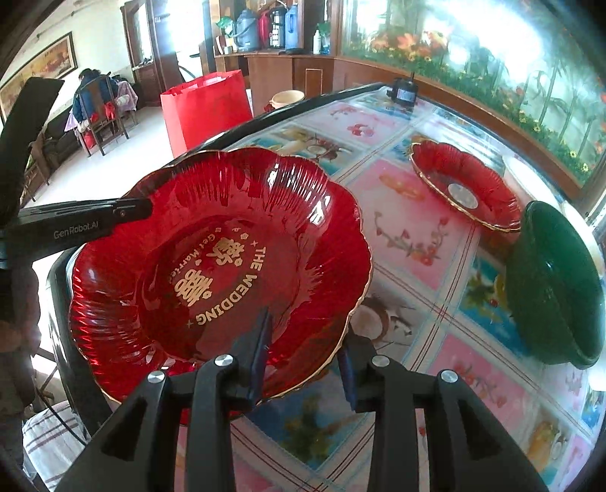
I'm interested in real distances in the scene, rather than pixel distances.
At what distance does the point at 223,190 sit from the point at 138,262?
96 mm

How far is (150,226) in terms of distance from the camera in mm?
166

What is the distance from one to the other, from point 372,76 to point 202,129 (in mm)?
1030

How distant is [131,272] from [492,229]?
31.4 cm

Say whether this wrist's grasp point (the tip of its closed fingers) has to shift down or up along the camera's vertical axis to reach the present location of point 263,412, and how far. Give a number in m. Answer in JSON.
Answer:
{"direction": "down", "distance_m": 0.054}

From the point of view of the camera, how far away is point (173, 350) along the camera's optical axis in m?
0.13

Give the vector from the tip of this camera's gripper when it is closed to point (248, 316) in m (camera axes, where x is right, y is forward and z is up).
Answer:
(-0.035, 0.015, -0.003)

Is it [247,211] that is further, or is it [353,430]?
[247,211]

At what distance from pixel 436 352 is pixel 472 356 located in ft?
0.11

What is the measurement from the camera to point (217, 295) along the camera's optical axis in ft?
0.50

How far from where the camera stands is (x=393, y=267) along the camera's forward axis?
0.555 feet

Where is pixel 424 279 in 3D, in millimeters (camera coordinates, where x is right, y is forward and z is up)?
(96, 163, -18)

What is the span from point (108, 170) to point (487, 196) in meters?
2.67

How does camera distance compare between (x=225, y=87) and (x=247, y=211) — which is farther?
(x=225, y=87)

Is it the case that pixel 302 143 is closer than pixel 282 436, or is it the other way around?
pixel 282 436

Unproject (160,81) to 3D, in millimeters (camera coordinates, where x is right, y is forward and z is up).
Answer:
(-2041, 2206, 2548)

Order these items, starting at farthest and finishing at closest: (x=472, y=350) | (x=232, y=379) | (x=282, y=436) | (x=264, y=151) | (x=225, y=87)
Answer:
(x=225, y=87) → (x=264, y=151) → (x=472, y=350) → (x=282, y=436) → (x=232, y=379)

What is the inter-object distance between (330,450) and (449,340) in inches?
4.28

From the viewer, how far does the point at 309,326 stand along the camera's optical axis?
125 millimetres

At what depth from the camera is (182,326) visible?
139mm

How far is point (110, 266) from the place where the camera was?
139 millimetres

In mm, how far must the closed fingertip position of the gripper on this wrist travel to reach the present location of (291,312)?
18

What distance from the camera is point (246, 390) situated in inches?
2.64

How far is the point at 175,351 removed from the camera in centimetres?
13.0

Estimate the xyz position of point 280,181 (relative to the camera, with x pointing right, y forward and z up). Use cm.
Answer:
(-1.6, 17.7, 5.8)

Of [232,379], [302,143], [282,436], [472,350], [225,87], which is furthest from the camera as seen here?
[225,87]

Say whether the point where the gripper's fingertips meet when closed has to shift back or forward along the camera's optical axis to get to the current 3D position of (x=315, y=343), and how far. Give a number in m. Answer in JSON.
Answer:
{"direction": "back", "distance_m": 0.021}
